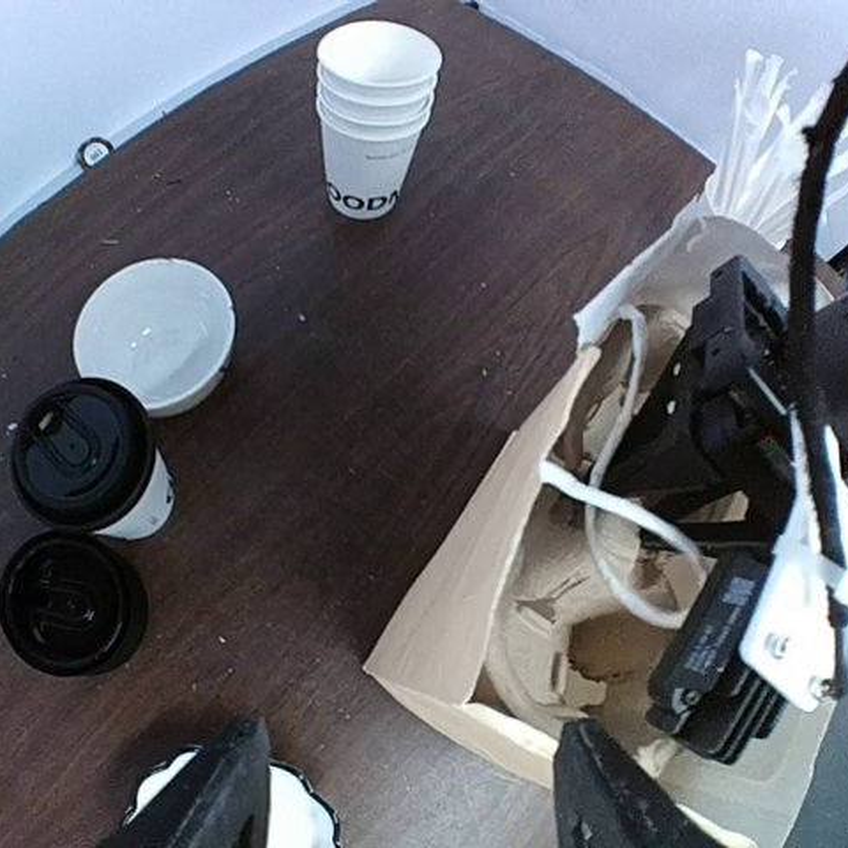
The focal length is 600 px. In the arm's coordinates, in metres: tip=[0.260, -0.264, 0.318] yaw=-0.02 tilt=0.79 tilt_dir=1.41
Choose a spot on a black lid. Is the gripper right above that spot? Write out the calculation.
Black lid: at (83, 451)
Going straight down, the gripper lands at: (352, 680)
Offset right in the image ≈ -0.153 m
Offset up in the image ≈ 0.113 m
Image right, in the arm's axes = (cos(yaw), sin(yaw)) = (cos(-0.02), sin(-0.02)) = (1.000, -0.020)
Image up, in the arm's axes = (-sin(yaw), cos(yaw)) = (0.020, 1.000)
Move = offset right * image right + offset up * image up = -0.153 * (1.000, -0.020) + 0.113 * (0.020, 1.000) = (-0.151, 0.116) m
Goal = tip + move = (0.260, -0.264) + (-0.151, 0.116) = (0.109, -0.148) m
Length of the move = sqrt((-0.151)^2 + 0.116^2) = 0.190 m
Lined up (within 0.02 m)? 0.190 >= 0.02, so no
